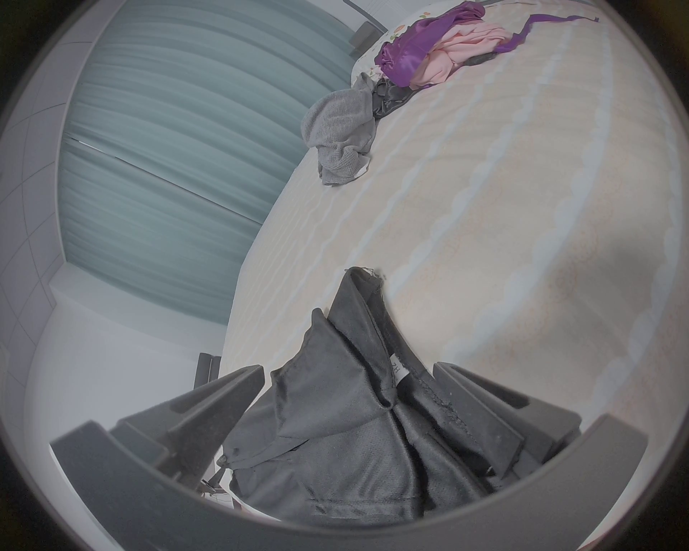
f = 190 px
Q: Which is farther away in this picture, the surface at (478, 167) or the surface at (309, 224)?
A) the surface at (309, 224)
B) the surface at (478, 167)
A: A
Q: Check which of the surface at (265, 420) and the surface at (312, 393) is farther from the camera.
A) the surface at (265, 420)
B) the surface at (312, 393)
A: A
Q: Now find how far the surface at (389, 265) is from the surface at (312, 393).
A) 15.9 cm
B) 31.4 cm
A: A
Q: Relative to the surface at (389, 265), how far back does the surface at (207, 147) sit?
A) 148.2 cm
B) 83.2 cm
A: B
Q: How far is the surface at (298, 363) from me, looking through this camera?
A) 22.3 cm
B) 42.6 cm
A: A
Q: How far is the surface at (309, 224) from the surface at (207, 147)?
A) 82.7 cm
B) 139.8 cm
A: B
